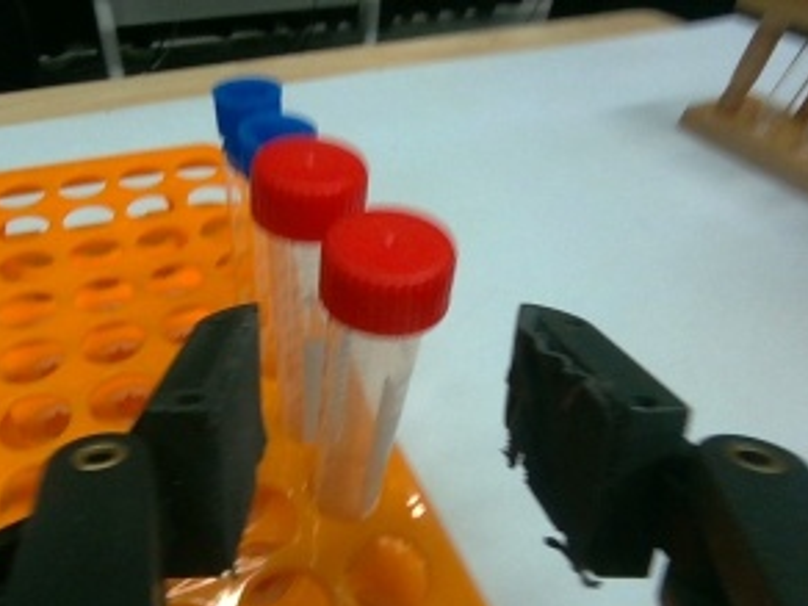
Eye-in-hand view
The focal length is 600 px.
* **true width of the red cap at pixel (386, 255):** 1.9 cm.
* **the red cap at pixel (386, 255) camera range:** 8.9 cm.
